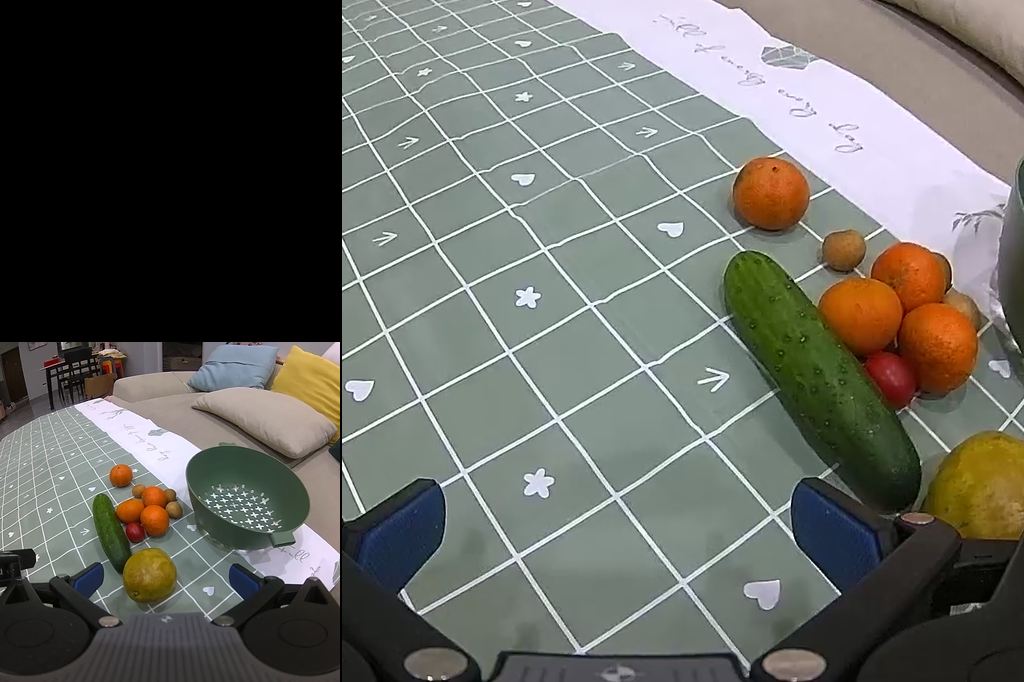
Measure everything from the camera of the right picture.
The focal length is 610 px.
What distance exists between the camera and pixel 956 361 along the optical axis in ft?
0.92

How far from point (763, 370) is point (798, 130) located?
23.3 cm

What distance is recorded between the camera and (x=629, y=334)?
0.31 metres

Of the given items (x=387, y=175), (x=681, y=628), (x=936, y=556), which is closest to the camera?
(x=936, y=556)

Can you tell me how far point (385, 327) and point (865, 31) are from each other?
0.57 m

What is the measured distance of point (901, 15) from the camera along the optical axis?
62.5 cm

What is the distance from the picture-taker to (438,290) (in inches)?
12.49

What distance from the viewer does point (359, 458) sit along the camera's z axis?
252 mm

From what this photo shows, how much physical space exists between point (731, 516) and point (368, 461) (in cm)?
16.8

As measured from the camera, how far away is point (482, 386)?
0.28 meters

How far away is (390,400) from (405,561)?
18.3 cm

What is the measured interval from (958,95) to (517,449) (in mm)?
527

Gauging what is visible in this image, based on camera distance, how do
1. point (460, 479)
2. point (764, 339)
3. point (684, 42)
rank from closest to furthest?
point (460, 479)
point (764, 339)
point (684, 42)

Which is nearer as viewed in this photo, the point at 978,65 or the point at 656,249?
the point at 656,249

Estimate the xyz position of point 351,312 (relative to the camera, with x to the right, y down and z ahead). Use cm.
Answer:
(-18.2, -1.6, 30.2)

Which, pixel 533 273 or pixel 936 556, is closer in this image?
pixel 936 556

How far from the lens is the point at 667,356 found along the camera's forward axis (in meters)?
0.31

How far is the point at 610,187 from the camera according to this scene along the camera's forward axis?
381mm

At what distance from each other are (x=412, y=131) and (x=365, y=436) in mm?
258

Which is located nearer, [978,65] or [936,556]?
[936,556]

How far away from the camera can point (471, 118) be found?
421 mm

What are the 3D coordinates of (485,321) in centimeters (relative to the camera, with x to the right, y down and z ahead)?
(-10.3, -1.0, 30.7)

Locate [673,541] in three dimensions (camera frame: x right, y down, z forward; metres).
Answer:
(-0.003, 0.084, 0.248)
